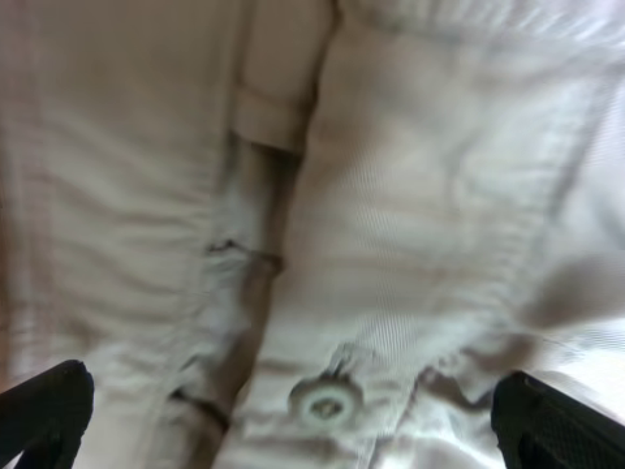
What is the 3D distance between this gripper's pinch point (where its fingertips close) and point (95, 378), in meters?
0.052

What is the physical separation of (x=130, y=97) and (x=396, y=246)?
55 mm

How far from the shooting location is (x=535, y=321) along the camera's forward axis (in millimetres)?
96

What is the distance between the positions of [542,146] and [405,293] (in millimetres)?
37

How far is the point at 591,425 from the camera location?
0.226 feet

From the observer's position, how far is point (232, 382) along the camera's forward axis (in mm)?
105

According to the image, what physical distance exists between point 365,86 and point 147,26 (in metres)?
0.035

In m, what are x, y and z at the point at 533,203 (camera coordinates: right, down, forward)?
(0.042, -0.006, 0.081)

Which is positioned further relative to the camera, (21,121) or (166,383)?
(166,383)

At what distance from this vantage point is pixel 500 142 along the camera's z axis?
0.243 feet

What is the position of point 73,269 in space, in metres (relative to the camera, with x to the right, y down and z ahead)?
(-0.052, 0.007, 0.089)

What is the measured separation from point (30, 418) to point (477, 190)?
0.295 ft

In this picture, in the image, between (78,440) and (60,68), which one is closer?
(60,68)

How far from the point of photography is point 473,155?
0.074 meters

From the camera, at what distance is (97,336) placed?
9.9 cm

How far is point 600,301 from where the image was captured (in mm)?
92

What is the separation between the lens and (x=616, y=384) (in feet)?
0.353

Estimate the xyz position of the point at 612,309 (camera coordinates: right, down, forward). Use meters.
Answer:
(0.064, 0.016, 0.092)

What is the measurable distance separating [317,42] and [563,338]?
0.276 ft

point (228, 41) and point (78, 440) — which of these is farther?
point (78, 440)

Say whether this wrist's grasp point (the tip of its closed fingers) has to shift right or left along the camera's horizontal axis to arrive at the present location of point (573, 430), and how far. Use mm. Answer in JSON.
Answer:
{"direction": "right", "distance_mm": 48}

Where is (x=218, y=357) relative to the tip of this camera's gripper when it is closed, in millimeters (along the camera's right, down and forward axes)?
(-18, -4, 7)

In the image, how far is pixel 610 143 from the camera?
0.075 meters

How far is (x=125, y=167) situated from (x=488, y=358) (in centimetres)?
9.0
